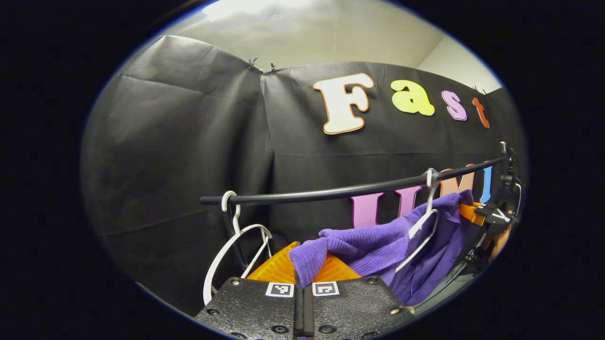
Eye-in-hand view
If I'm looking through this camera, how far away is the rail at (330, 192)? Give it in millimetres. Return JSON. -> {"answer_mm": 201}
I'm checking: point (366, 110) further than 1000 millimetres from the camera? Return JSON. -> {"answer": false}
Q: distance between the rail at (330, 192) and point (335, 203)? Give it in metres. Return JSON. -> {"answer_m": 0.381}
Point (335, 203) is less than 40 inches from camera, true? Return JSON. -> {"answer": true}
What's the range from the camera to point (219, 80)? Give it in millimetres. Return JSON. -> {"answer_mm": 367}
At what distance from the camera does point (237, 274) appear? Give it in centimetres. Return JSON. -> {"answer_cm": 34.0}
